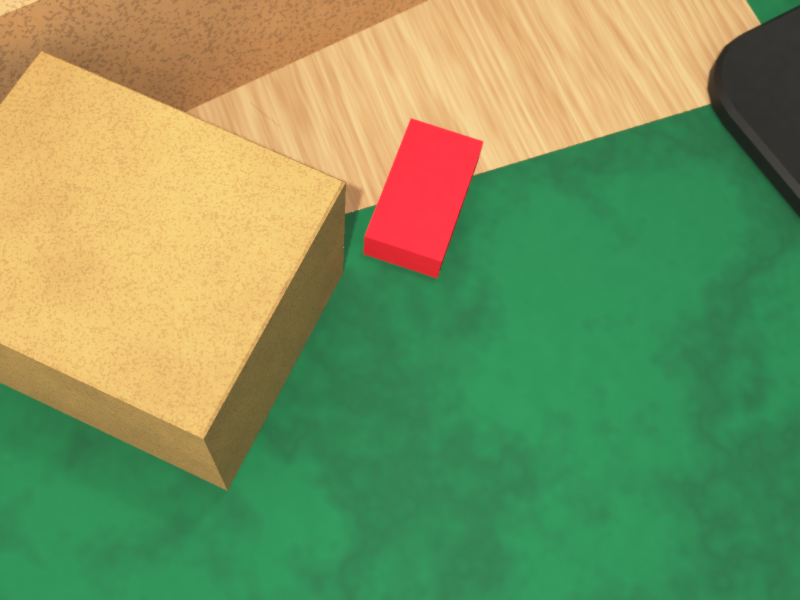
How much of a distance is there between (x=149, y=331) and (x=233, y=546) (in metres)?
0.076

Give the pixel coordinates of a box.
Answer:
(155,266)

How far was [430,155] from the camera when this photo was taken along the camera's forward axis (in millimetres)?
315

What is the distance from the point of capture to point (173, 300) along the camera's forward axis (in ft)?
0.780

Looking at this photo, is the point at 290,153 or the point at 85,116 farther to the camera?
the point at 290,153

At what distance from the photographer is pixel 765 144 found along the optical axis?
330 millimetres

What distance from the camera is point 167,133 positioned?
25.6 cm

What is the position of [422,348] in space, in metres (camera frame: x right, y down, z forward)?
(0.007, 0.015, 0.302)

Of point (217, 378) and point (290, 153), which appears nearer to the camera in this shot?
point (217, 378)

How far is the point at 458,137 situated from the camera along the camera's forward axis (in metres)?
0.319

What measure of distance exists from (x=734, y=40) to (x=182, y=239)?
0.221 metres

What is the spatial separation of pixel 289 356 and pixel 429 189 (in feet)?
0.239

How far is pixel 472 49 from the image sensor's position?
34.9cm

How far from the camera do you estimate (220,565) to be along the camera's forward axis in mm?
272

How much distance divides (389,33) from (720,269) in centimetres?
14.5

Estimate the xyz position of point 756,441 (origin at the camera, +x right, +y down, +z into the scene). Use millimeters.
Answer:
(112, 44, 298)

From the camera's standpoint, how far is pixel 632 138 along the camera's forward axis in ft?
1.113

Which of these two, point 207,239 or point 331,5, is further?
point 331,5
